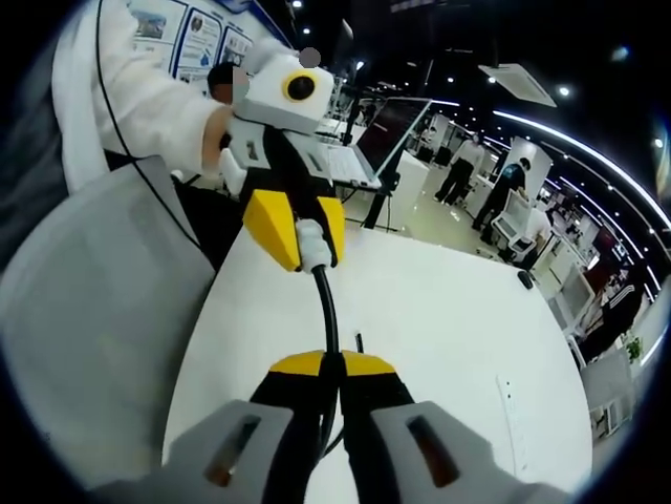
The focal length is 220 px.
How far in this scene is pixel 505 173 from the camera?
2.355m

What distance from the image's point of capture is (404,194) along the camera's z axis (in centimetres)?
194.0

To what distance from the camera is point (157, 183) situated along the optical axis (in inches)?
9.26

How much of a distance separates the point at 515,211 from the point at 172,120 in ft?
9.297

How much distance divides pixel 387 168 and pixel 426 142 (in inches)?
233.61

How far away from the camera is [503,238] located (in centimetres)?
198.9

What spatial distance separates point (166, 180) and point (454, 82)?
5720 millimetres

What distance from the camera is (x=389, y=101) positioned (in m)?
0.600

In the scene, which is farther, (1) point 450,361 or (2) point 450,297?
(2) point 450,297

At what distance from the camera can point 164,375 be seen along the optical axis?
0.660 feet

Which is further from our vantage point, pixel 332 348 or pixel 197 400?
pixel 197 400

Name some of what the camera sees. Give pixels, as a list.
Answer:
- black cable [327,316]
- pale cable gland [312,245]

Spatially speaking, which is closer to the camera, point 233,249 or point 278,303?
point 278,303

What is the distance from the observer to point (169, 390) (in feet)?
0.648

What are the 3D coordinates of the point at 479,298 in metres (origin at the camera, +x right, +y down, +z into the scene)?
(0.396, 0.125, 0.506)

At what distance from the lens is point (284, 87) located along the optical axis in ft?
0.429

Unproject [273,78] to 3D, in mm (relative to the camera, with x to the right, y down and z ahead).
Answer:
(-47, -132, 123)

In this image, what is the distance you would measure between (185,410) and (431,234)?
8.793 feet
